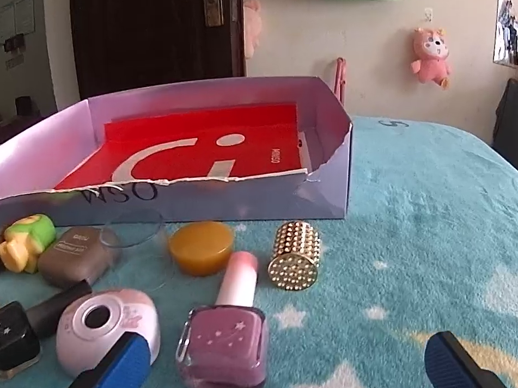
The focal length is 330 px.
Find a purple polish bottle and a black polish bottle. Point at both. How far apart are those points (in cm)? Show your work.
Purple polish bottle: at (226, 340), depth ≈ 12.3 cm
Black polish bottle: at (13, 340), depth ≈ 11.4 cm
Gap across the image ≈ 10.7 cm
Depth gap = 12.3 − 11.4 = 0.9 cm
Total distance = √(gap across the image² + depth gap²) = √(10.7² + 0.9²) = 10.7 cm
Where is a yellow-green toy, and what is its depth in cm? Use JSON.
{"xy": [26, 241], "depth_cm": 16.8}
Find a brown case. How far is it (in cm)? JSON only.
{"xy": [75, 262], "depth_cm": 16.5}
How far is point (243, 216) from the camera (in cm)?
22.3
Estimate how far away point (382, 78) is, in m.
1.173
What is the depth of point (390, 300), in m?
0.164
